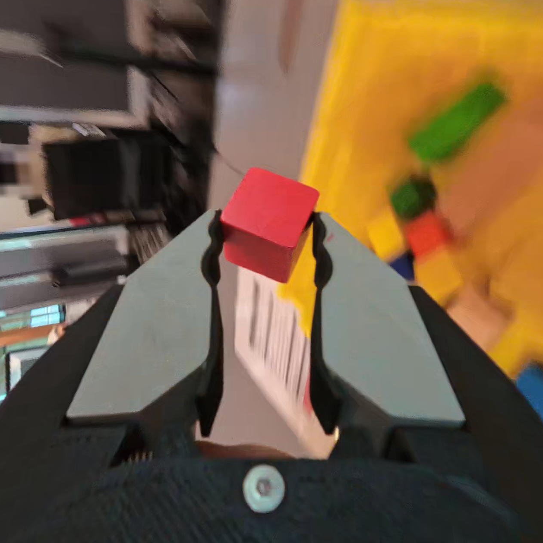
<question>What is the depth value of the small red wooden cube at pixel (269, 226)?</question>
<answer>12.3 centimeters.</answer>
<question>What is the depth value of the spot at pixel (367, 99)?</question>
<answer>22.3 centimeters.</answer>
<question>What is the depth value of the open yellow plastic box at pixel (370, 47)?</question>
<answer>19.9 centimeters.</answer>
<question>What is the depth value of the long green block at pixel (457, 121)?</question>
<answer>23.0 centimeters.</answer>
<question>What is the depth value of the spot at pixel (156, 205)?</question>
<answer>216.9 centimeters.</answer>
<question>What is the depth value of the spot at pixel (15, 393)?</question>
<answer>6.8 centimeters.</answer>
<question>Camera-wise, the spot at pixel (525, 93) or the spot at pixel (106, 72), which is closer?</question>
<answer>The spot at pixel (525, 93).</answer>
